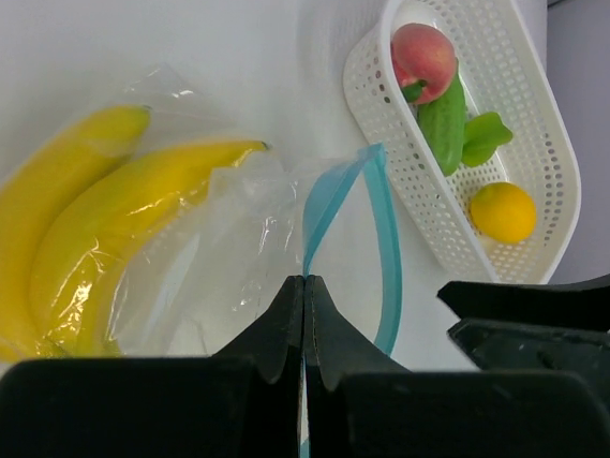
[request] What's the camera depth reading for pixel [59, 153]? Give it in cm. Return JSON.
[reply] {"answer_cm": 24.5}
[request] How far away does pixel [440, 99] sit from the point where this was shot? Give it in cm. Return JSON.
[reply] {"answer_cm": 45.2}
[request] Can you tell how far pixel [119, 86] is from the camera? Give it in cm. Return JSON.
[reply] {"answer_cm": 30.6}
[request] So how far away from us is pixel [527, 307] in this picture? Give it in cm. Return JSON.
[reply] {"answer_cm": 23.7}
